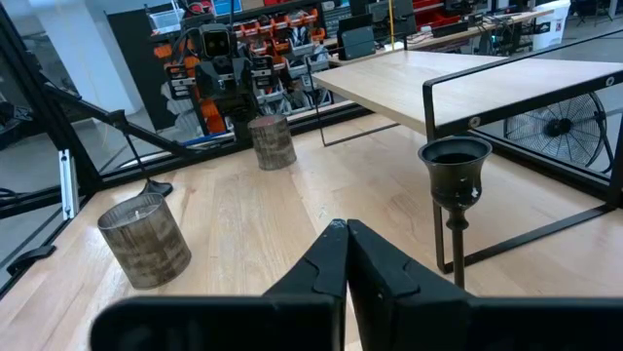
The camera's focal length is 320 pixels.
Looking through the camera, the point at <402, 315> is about 5.2 cm away.
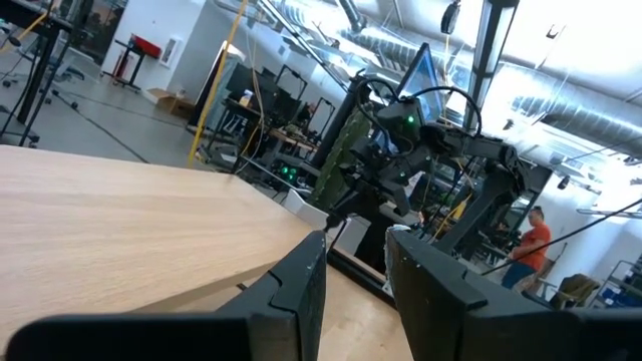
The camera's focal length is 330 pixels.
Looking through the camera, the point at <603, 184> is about 415.7 cm away.
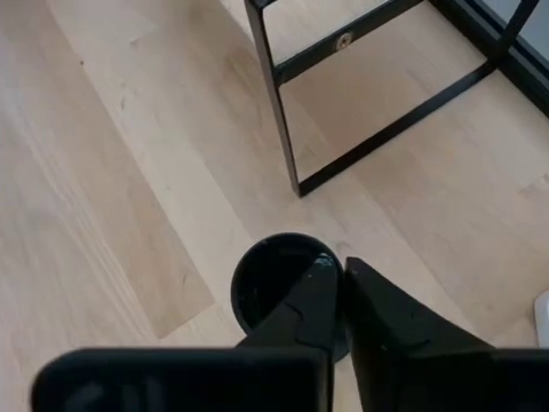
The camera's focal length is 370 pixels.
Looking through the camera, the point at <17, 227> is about 30.0 cm away.
